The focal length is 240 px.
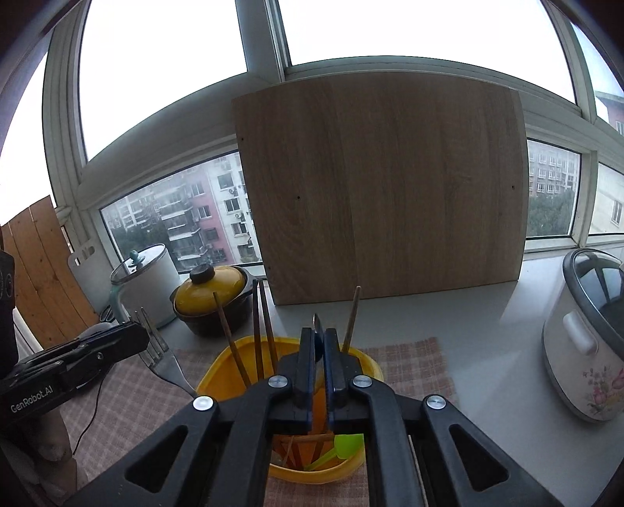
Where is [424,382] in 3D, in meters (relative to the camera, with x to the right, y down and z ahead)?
(0.150, 0.151, 0.277)

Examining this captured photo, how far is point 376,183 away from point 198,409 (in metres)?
0.38

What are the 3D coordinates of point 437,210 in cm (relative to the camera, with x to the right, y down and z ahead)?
(21.5, -10.5, 36.7)

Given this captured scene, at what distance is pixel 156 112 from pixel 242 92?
0.23m

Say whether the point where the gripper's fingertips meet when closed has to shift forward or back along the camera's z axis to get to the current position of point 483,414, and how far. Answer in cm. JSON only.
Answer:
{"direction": "forward", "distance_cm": 7.8}

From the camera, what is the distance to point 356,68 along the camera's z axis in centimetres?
32.7

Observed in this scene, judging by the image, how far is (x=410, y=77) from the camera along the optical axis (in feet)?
0.90

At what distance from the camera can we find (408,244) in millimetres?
401

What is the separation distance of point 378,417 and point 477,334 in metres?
0.37

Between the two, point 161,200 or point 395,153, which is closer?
point 395,153

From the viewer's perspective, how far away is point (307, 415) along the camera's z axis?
0.07m

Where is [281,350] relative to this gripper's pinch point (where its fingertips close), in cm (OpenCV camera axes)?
(-3.1, 3.7, 8.5)

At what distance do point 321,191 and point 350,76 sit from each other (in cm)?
20.8

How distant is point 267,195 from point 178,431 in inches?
15.36

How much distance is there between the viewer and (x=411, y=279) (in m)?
0.43

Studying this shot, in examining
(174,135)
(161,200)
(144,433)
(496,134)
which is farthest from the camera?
(161,200)

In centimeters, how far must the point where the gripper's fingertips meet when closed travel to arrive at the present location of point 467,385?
27.2

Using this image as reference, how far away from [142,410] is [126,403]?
53mm

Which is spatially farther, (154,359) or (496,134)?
(496,134)

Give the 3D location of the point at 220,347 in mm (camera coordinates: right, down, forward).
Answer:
(-170, 139, 402)

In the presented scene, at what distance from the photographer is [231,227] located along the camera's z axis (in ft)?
1.88

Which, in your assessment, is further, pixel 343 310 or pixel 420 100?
pixel 343 310

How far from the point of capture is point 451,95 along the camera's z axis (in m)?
0.27

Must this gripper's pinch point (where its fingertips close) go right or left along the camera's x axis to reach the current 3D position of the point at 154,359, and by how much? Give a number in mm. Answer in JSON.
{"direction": "left", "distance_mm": 111}

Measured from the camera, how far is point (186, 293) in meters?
0.41

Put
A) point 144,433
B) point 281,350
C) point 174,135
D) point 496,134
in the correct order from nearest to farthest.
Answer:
point 281,350
point 144,433
point 496,134
point 174,135

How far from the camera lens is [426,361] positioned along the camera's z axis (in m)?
0.30
